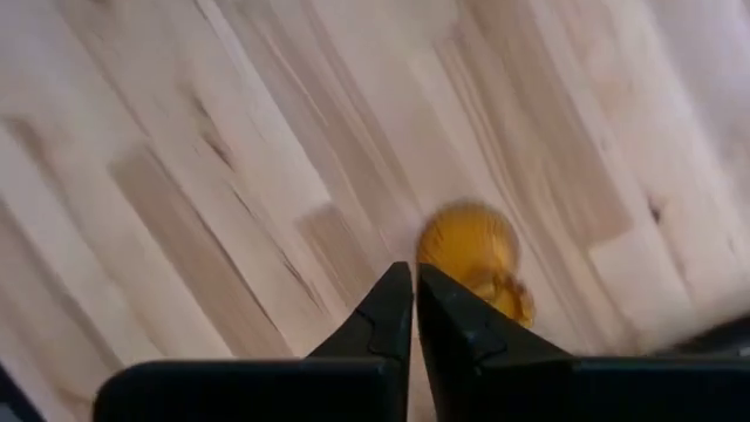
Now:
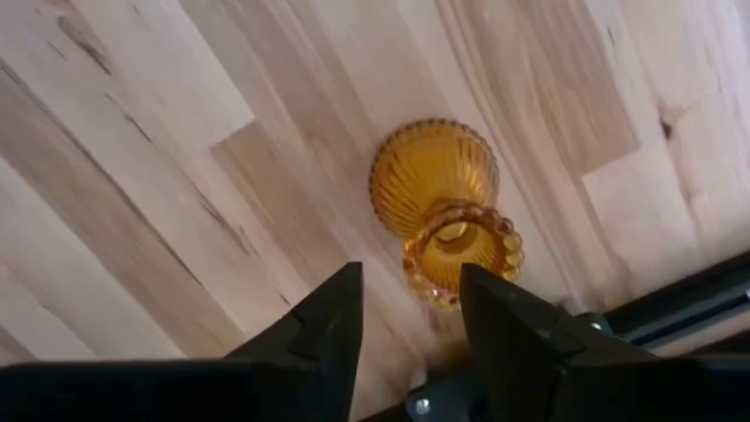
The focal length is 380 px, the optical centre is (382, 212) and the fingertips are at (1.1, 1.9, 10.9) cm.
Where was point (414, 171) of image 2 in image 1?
[453, 244]
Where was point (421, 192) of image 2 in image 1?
[459, 261]
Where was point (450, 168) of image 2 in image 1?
[481, 242]
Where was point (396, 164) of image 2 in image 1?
[440, 239]
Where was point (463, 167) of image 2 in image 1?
[491, 241]
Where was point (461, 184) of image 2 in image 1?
[490, 255]
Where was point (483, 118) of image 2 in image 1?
[505, 202]
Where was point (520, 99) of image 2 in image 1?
[535, 189]
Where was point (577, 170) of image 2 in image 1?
[583, 245]
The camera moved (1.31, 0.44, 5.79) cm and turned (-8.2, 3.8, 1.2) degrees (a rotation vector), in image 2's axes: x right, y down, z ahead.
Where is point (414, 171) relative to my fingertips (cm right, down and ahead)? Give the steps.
In image 1: (453, 244)
Lens distortion: small
Without the rotation = (453, 244) rotated by (8.2, -3.8, -1.2) degrees = (427, 188)
Shift in y = 188 - 171 = 17 px
Pixels from centre = 188 - 212 = -24 px
Depth = (focal length × move down - pixels from centre × move ahead) / shift = (380 × 0.44 - (-24) × 5.79) / 17 = (167.2 - (-138.96)) / 17 = 306.16 / 17 = 18.0 cm
Right of the camera = (x - centre x) × depth / focal length = (414 - 382) × 18.0 / 380 = 1.5 cm
Down from the camera = (y - centre y) × depth / focal length = (171 - 212) × 18.0 / 380 = -1.9 cm
From the fingertips = (right, down, depth) - fingertips = (1.5, -1.9, 18.0) - (1.1, 1.9, 10.9) = (0.4, -3.8, 7.1) cm
Between the fingers? no
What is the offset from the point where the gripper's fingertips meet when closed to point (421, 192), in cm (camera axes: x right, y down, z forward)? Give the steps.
In image 1: (459, 261)
Lens distortion: small
Without the rotation = (459, 261) rotated by (8.2, -3.8, -1.2) degrees = (433, 205)
Shift in y = 205 - 192 = 13 px
Pixels from centre = 205 - 212 = -7 px
Depth = (focal length × move down - pixels from centre × move ahead) / shift = (380 × 0.44 - (-7) × 5.79) / 13 = (167.2 - (-40.53)) / 13 = 207.73 / 13 = 16.0 cm
Right of the camera = (x - centre x) × depth / focal length = (421 - 382) × 16.0 / 380 = 1.6 cm
Down from the camera = (y - centre y) × depth / focal length = (192 - 212) × 16.0 / 380 = -0.8 cm
From the fingertips = (right, down, depth) - fingertips = (1.6, -0.8, 16.0) - (1.1, 1.9, 10.9) = (0.5, -2.7, 5.1) cm
Between the fingers? no
